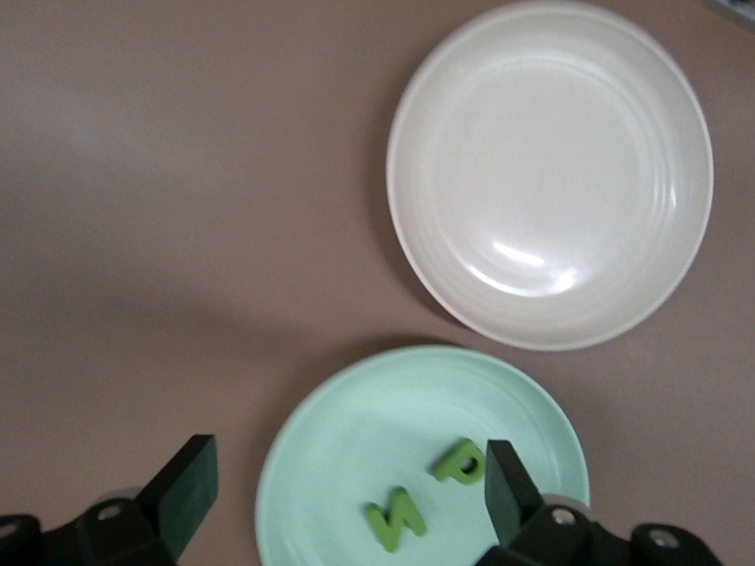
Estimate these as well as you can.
What advance is still needed to bring the fingertips level with the small green letter seen at (402, 509)? 4.1 inches
What advance is still needed to bring the fingertips level with the green plate seen at (368, 435)? 4.4 inches
Estimate the vertical offset, in the end effector's frame, from the end-effector axis to the small green letter seen at (402, 509). down 3.2 inches
